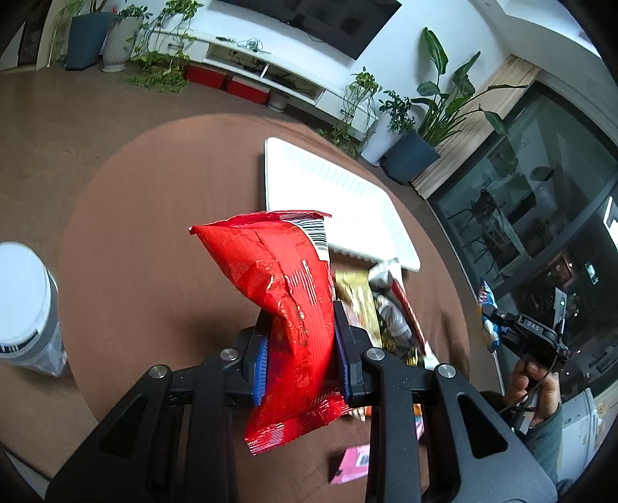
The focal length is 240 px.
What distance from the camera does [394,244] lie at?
43.4 centimetres

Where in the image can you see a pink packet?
(352, 461)

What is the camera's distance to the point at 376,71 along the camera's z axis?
1.710m

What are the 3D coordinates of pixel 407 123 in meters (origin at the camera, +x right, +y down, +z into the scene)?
(0.992, -1.192, 1.928)

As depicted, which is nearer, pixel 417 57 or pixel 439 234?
pixel 417 57

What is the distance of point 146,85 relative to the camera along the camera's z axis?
1.196 metres

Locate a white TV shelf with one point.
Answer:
(270, 74)

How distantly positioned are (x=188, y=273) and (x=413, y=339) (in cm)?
25.7

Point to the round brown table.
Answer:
(155, 232)

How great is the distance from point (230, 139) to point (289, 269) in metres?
0.363

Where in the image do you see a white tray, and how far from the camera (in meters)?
(332, 194), 0.435 meters

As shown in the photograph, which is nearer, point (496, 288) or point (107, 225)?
point (107, 225)

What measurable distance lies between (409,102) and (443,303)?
7.239ft

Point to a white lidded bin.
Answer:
(27, 298)

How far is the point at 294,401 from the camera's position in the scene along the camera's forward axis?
0.079 meters

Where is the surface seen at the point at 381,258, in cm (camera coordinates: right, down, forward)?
(11.6, 1.5, 34.6)

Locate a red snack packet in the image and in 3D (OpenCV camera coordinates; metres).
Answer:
(282, 294), at (-0.008, 0.017, 0.089)

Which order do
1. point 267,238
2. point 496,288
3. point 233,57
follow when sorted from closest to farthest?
point 267,238 → point 233,57 → point 496,288

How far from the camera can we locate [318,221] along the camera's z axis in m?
0.122

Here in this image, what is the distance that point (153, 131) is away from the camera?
28.0 centimetres

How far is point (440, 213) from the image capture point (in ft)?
8.815

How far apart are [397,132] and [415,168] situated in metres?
0.450

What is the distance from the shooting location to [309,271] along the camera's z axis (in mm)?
101
